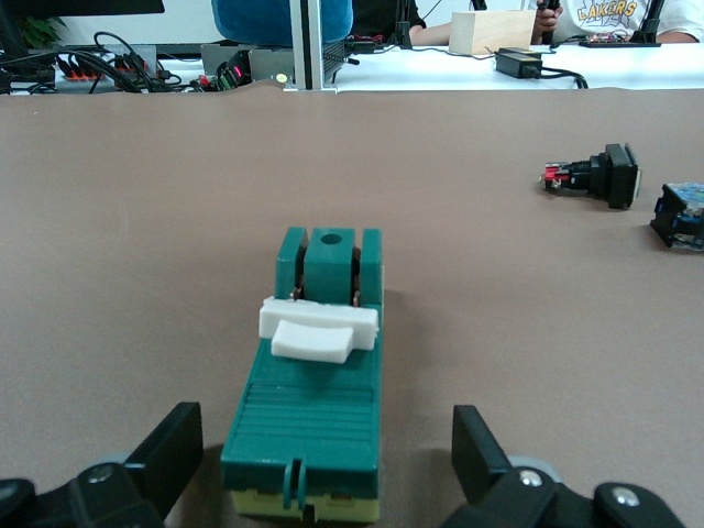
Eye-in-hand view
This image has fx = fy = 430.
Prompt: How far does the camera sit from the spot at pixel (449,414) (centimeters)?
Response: About 15.9 cm.

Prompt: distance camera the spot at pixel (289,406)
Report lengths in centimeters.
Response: About 12.8 cm from the camera.

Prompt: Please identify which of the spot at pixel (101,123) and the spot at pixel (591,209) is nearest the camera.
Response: Should be the spot at pixel (591,209).

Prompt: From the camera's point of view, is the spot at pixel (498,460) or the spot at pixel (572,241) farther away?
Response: The spot at pixel (572,241), by depth.

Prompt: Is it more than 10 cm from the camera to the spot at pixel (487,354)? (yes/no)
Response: yes

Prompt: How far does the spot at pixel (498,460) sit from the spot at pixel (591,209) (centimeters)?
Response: Around 24.8 cm.

